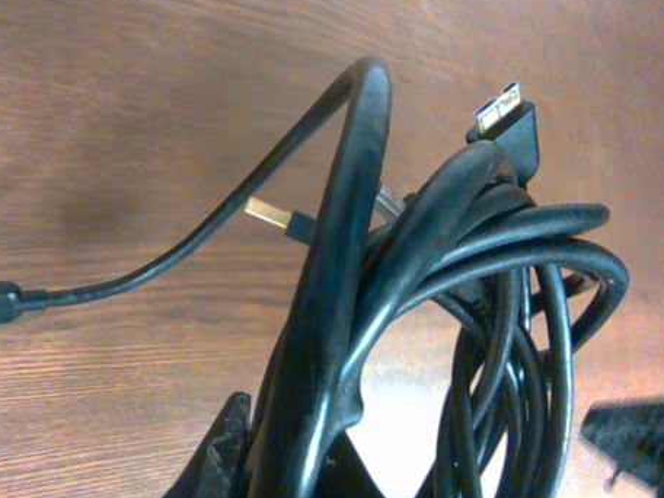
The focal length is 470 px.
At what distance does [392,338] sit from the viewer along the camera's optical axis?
0.32 m

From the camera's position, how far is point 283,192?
0.924ft

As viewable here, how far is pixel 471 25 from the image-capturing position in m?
0.39

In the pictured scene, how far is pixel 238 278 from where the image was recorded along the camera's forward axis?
261 millimetres

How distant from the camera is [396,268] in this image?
7.8cm

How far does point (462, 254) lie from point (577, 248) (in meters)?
0.03

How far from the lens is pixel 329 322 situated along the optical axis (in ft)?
0.23

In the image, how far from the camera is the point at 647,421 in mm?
196

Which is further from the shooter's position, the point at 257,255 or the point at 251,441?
the point at 257,255

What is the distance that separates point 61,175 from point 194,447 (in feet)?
0.50

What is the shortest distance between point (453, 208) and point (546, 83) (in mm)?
407

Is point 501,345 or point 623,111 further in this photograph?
point 623,111

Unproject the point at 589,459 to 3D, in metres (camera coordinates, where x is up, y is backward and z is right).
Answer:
(-0.179, -0.419, 0.217)

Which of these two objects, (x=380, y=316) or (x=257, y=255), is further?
(x=257, y=255)

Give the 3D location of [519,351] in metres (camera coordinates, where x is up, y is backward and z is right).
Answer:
(-0.030, -0.141, 0.053)

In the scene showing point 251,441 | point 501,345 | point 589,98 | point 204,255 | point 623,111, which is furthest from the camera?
point 623,111

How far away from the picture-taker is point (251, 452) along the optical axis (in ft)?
0.22

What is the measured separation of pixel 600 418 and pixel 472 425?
0.295ft

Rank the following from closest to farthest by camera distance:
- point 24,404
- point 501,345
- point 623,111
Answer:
point 501,345 < point 24,404 < point 623,111

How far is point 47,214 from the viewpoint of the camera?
0.21 m

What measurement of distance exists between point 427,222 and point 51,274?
19.6 centimetres

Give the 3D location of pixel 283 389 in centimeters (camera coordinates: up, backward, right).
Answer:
(-2.0, -6.6, -0.7)

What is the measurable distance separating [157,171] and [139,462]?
14.8 centimetres
